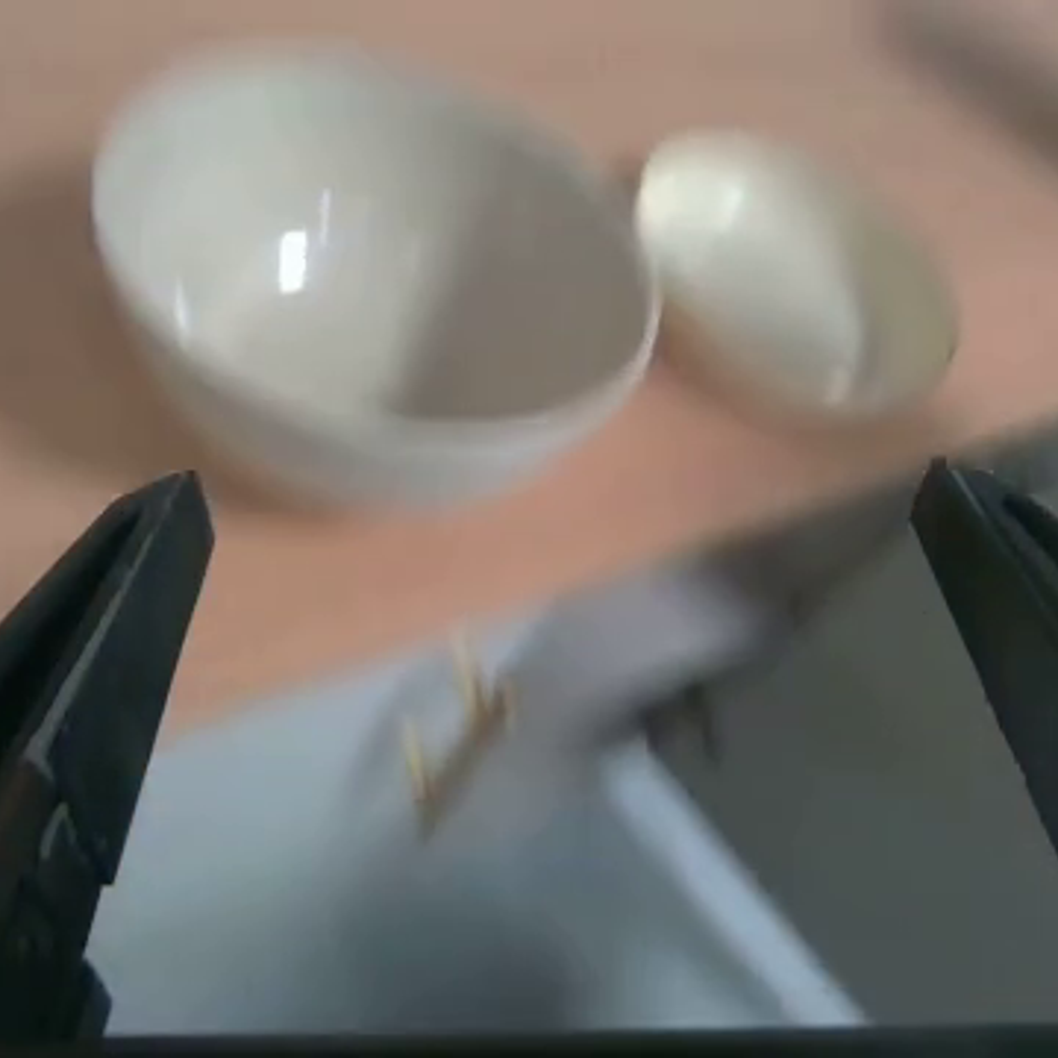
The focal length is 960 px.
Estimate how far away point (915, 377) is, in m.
0.357
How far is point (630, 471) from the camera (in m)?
0.279
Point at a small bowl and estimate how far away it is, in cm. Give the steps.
Pixel: (803, 289)
Endpoints: (639, 189), (933, 385)
Size in pixels = sqrt((933 - 639)**2 + (385 - 189)**2) = 353 px
Physical size ~ 13.1 cm
Distance from the camera = focal length * physical size / size in pixels = 960 * 13.1 / 353 = 35.6 cm
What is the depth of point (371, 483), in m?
0.212
